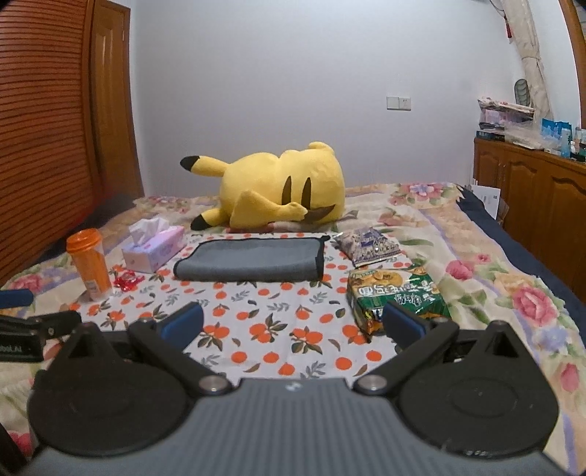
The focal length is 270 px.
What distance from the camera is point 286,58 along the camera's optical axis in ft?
5.068

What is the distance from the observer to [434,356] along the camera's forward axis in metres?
0.068

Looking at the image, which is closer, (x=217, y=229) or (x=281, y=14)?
(x=217, y=229)

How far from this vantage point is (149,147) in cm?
188.3

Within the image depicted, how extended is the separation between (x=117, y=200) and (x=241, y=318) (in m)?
0.924

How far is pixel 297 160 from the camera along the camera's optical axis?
31.12 inches

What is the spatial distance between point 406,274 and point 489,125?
5.570 feet

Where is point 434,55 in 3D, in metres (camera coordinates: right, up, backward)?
(0.987, 1.293, -1.385)

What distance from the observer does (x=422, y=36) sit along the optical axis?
1.341 m

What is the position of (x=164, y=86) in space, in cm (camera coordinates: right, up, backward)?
(-100.3, 117.9, -167.4)

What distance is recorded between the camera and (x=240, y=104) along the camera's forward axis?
5.590 feet

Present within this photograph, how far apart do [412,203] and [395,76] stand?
1133 millimetres

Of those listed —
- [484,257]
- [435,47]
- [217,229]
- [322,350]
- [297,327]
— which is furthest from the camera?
[435,47]

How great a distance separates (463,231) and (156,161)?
2.119m

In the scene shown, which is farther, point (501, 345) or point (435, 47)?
point (435, 47)

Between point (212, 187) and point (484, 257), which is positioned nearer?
point (484, 257)

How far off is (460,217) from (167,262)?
0.904 metres

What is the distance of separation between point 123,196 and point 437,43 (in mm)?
2164

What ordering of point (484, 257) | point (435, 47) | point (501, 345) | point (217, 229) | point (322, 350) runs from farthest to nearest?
point (435, 47), point (217, 229), point (484, 257), point (322, 350), point (501, 345)

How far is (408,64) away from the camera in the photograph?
1.454 metres

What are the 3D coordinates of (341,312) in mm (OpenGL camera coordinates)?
(73, -113, -406)

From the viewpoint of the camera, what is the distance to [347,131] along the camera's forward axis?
5.598 feet

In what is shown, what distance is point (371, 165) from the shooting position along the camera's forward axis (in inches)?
69.99
